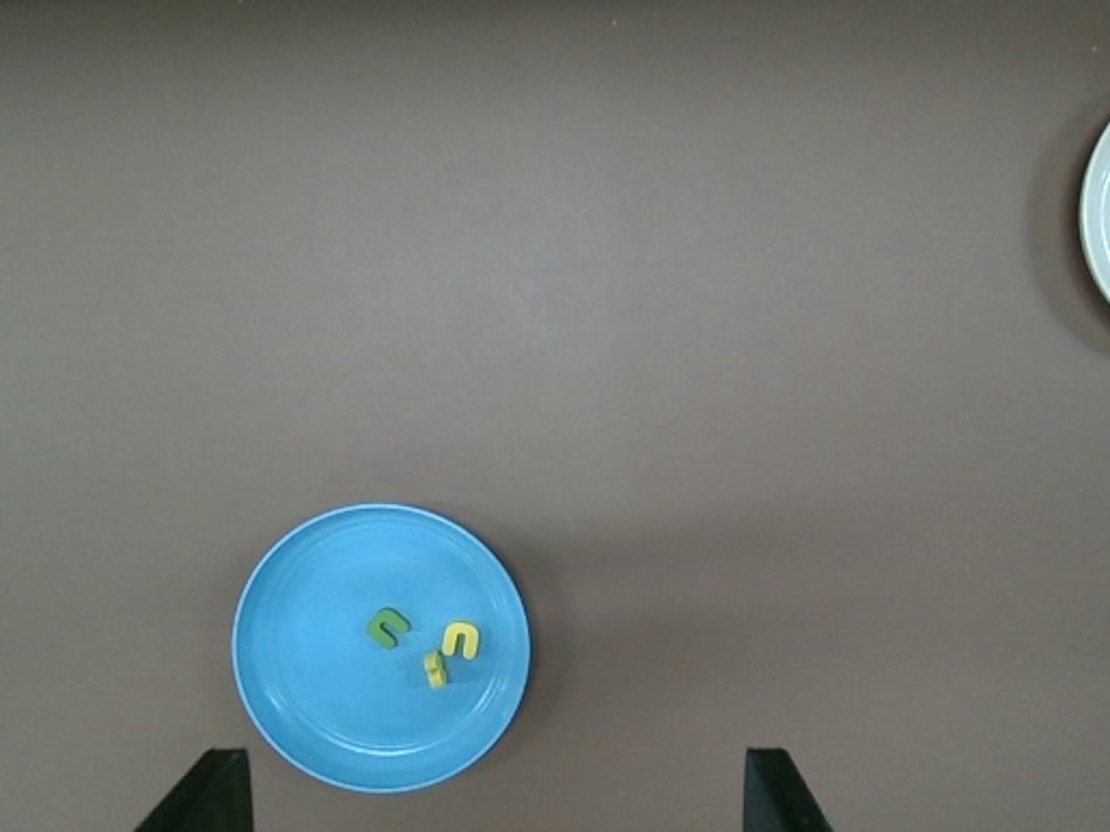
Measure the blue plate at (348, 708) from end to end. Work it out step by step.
True size ≈ 19.8 cm
Endpoints: (233, 648), (529, 648)
Apparent size = 529 − 233 = 296 px
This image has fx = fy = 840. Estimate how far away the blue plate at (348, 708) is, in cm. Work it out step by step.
Depth = focal length × true size ÷ apparent size = 840 × 19.8 ÷ 296 = 56.2 cm
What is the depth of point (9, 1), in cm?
54.7
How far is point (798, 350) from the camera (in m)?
0.57
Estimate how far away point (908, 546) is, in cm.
58.6
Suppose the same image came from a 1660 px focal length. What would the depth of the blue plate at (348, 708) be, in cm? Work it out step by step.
Depth = focal length × true size ÷ apparent size = 1660 × 19.8 ÷ 296 = 111.0 cm
